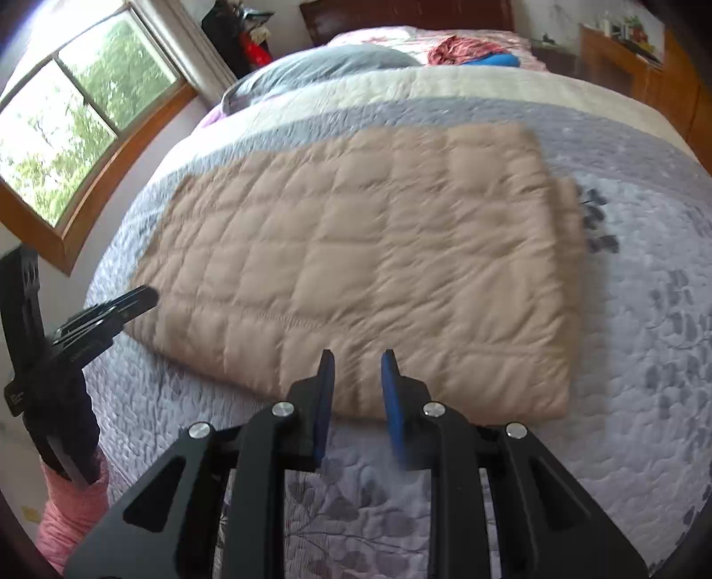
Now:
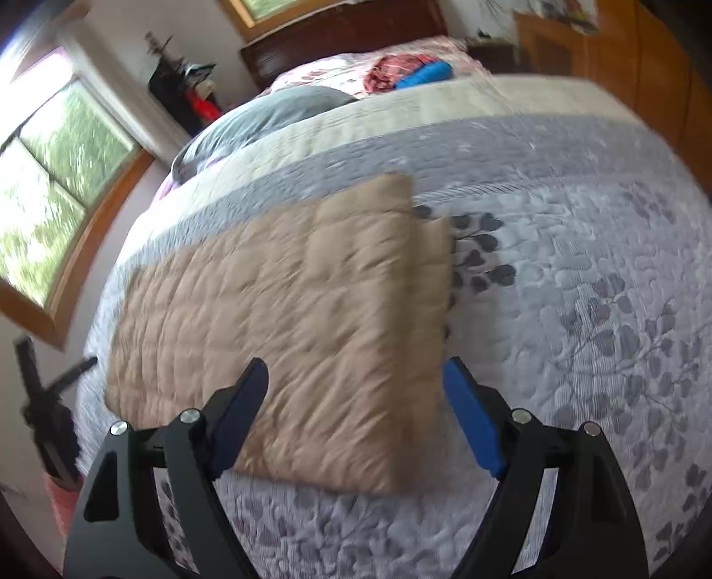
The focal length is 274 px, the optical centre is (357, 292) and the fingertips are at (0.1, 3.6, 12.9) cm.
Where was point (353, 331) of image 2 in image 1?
[521, 241]
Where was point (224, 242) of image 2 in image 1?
[325, 147]
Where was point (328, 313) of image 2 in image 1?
[492, 221]
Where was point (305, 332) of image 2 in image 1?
[469, 234]
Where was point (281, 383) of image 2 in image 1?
[441, 279]
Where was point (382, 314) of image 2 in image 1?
[548, 229]
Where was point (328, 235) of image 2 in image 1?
[474, 155]
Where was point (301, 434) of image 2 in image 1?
[474, 336]
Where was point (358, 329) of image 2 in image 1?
[526, 239]
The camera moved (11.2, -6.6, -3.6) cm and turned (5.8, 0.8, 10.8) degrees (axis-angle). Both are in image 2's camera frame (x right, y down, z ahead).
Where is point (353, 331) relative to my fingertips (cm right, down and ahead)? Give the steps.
In image 1: (521, 241)
Lens distortion: too large to triangulate
Depth ≈ 19.5 cm
Right of the camera = (x - centre x) · depth / focal length = (353 - 357) · 19.5 / 274 = -0.3 cm
Down from the camera = (y - centre y) · depth / focal length = (331 - 292) · 19.5 / 274 = 2.8 cm
From the fingertips = (right, down, depth) - fingertips = (-0.3, 2.8, 19.5) - (0.1, 3.6, 12.9) = (-0.4, -0.8, 6.6) cm
Is that point where the fingertips would close? no
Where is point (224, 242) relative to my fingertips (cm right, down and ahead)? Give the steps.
In image 1: (325, 147)
Lens distortion: too large to triangulate
Depth ≈ 31.4 cm
Right of the camera ≈ -16.8 cm
Down from the camera ≈ -6.3 cm
From the fingertips = (right, down, depth) - fingertips = (-16.8, -6.3, 31.4) - (0.1, 3.6, 12.9) = (-16.9, -9.9, 18.5) cm
Is that point where the fingertips would close? no
